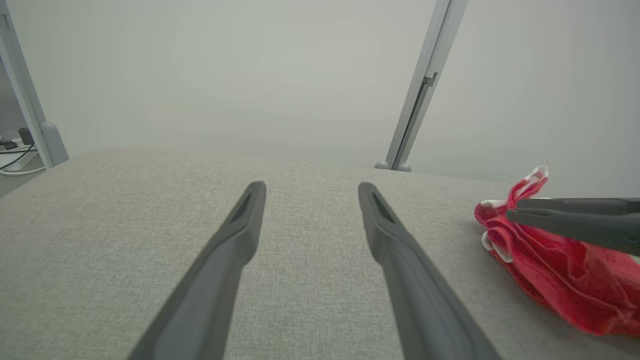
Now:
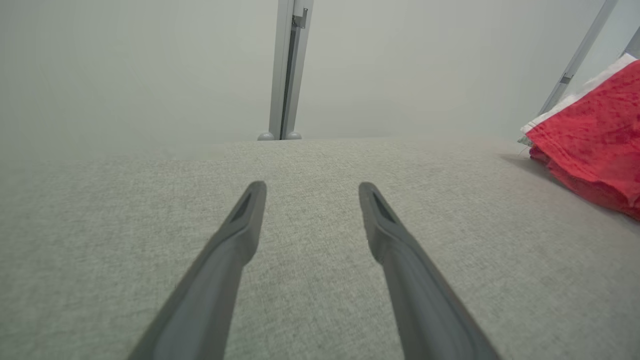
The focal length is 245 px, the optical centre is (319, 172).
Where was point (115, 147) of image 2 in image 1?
[283, 156]
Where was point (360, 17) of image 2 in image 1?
[482, 79]
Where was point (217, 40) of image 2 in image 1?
[366, 93]
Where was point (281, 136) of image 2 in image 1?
[393, 165]
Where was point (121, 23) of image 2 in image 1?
[310, 80]
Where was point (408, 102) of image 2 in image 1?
[518, 151]
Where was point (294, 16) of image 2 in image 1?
[425, 77]
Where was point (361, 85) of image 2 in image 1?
[473, 132]
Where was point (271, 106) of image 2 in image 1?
[392, 141]
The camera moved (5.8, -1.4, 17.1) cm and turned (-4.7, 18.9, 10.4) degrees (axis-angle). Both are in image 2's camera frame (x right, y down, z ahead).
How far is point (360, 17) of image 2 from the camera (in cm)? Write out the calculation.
Match in image 1: (482, 79)
Lens distortion: small
With the camera's turn undone = (482, 79) rotated by (4.7, -18.9, -10.4) degrees = (369, 51)
Shift in y = 51 - 17 = 34 px
Pixels from centre = 51 - 172 = -121 px
Depth = (focal length * move down - pixels from centre * move ahead) / shift = (245 * (-1.4) - (-121) * 17.1) / 34 = (-343 - (-2069.1)) / 34 = 1726.1 / 34 = 50.8 cm
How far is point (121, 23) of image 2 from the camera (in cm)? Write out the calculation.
Match in image 1: (310, 80)
Lens distortion: too large to triangulate
Depth: about 38.0 cm
